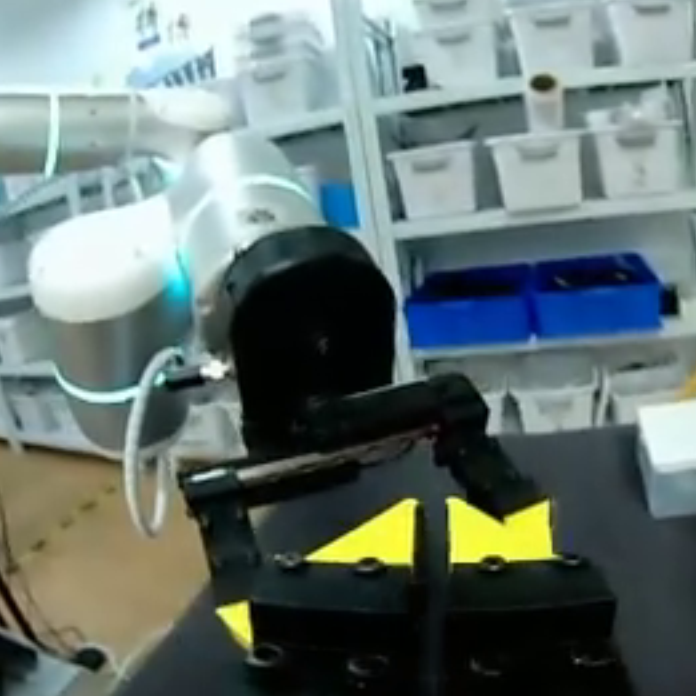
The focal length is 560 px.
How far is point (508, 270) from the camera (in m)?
2.301
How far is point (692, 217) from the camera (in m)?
2.113
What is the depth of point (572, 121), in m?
1.942
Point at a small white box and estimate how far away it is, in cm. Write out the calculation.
Location: (540, 169)
Edges: (500, 174), (579, 168)
Size in pixels = sqrt((579 - 500)**2 + (174 - 168)**2) = 79 px
True size ~ 24.6 cm
Distance = focal length * true size / size in pixels = 560 * 24.6 / 79 = 174.4 cm
